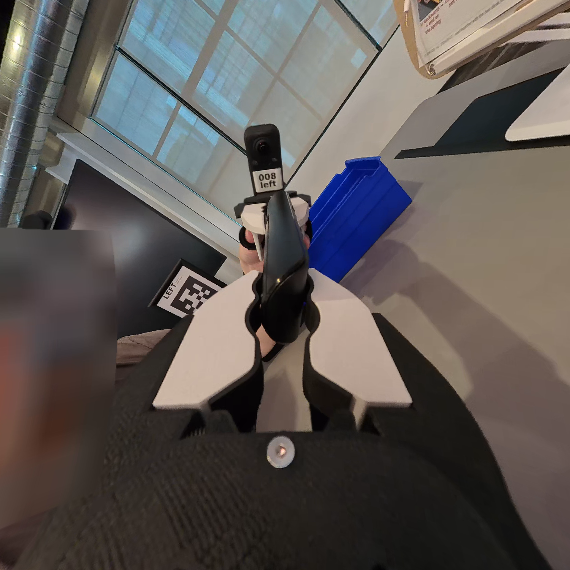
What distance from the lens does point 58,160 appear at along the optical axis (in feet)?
7.894

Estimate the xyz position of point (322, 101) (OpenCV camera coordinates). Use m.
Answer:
(0.398, -1.942, 2.533)

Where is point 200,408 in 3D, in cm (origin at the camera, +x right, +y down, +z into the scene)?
(-2.2, 3.2, 6.3)

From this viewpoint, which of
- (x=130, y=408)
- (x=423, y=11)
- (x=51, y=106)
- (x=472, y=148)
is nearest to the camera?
(x=130, y=408)

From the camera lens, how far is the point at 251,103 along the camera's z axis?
2.529 metres

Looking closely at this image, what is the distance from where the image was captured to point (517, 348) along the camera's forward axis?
0.189 m

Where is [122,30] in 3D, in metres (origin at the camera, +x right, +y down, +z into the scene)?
(-1.519, -2.379, 2.235)

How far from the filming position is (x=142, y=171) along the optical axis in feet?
8.803

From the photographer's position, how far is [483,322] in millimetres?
220

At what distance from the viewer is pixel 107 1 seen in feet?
6.920

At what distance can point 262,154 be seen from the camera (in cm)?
30.9

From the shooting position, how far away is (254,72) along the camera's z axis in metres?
2.423

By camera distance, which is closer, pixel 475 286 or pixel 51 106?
pixel 475 286

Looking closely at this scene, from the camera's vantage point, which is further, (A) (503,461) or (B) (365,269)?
(B) (365,269)

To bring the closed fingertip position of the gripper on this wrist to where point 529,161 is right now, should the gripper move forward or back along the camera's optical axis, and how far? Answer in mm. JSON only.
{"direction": "forward", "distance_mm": 127}

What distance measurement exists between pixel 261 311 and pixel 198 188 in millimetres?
3160

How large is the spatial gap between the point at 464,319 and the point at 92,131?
355.8 cm

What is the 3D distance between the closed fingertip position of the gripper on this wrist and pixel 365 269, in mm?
326

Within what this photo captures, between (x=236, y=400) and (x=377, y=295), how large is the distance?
0.336 meters

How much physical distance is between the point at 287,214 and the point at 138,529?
5.16 inches

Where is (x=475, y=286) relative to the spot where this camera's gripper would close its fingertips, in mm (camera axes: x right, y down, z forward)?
(196, 8, 100)

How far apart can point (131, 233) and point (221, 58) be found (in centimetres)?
213.9

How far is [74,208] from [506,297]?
6.407ft

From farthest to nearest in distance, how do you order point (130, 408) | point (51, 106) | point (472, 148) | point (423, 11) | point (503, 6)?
point (51, 106)
point (472, 148)
point (423, 11)
point (503, 6)
point (130, 408)

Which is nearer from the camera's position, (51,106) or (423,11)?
(423,11)

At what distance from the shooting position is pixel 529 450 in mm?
154

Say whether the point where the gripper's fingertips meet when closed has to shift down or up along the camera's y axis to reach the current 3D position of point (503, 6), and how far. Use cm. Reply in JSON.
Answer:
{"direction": "up", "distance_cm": 22.3}
